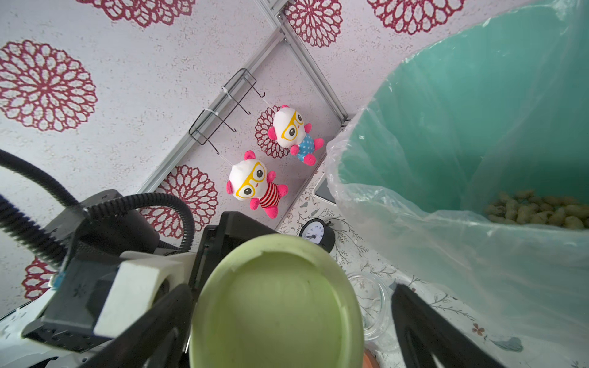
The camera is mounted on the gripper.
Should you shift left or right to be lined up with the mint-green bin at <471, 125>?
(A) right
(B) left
A
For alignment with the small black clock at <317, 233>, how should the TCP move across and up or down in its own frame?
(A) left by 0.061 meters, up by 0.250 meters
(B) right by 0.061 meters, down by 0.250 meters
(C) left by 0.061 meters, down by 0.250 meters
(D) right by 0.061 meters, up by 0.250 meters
B
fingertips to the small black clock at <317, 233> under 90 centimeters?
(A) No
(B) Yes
B
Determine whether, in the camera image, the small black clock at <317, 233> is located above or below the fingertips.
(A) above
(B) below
A
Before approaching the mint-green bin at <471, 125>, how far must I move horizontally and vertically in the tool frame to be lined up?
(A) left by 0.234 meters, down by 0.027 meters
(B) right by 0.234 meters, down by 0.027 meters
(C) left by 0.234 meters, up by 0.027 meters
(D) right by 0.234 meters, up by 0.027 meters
D
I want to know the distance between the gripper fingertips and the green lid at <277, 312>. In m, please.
0.009 meters
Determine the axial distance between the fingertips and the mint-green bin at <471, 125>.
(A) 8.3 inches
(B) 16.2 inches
A
